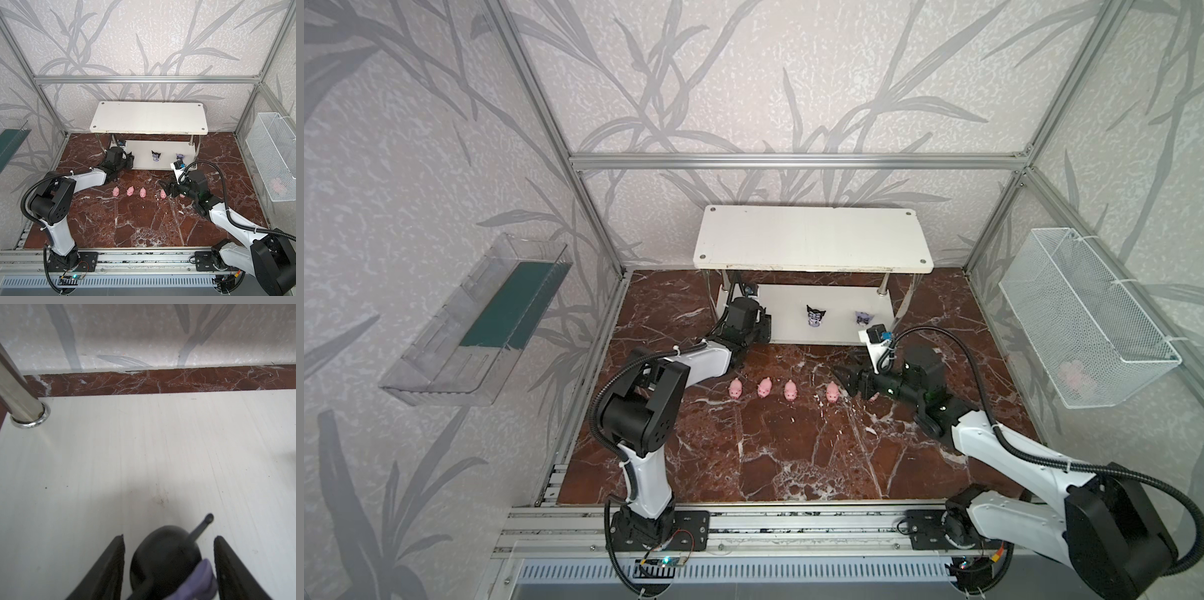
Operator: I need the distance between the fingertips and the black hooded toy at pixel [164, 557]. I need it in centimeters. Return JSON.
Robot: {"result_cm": 2.4}
